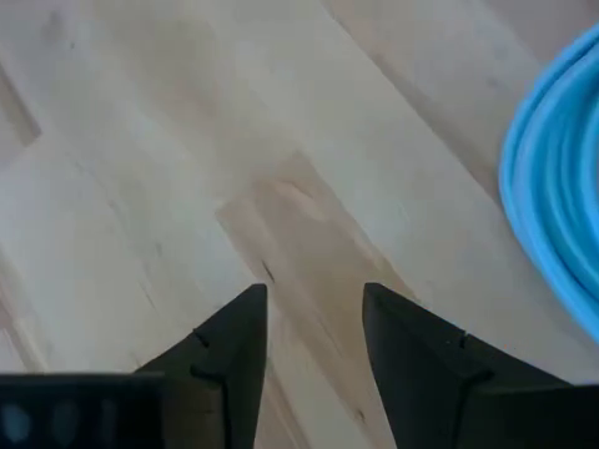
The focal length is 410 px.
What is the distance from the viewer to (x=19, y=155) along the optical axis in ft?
0.580

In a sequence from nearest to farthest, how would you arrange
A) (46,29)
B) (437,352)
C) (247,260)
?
(437,352), (247,260), (46,29)

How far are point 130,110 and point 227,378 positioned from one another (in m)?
0.147

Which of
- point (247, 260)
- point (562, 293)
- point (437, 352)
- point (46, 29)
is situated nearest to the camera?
point (437, 352)

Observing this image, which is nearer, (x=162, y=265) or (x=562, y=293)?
(x=562, y=293)

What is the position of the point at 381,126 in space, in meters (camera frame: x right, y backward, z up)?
(0.031, -0.157, 0.038)

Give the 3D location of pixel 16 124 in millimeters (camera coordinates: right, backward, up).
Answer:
(-131, -179, 47)

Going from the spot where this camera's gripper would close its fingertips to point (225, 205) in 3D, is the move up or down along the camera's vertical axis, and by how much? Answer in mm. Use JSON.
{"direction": "up", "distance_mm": 28}

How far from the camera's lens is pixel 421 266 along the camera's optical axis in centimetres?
14.9

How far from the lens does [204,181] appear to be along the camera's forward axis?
6.44 inches

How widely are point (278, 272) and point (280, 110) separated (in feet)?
0.213

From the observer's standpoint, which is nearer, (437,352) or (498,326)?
(437,352)

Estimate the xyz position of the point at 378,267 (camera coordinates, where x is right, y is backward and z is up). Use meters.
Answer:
(0.029, -0.150, -0.016)

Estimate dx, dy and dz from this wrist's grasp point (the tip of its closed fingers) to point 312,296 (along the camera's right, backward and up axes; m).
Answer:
(0.001, -0.042, -0.007)

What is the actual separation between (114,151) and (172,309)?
73 millimetres

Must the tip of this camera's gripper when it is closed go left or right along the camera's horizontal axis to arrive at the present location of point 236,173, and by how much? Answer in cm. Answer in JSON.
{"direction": "left", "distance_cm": 3.0}

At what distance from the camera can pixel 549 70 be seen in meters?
0.148

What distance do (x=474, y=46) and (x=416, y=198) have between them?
63mm

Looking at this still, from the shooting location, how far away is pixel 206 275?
15.8 centimetres

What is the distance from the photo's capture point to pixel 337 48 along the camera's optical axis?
164 mm

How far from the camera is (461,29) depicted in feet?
0.519

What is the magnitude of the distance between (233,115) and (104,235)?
74mm

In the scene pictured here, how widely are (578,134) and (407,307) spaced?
0.096m

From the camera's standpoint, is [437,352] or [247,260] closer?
[437,352]

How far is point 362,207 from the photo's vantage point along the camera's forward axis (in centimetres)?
15.4

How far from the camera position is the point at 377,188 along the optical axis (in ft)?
0.506

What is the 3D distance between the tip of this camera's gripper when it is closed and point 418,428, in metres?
0.043
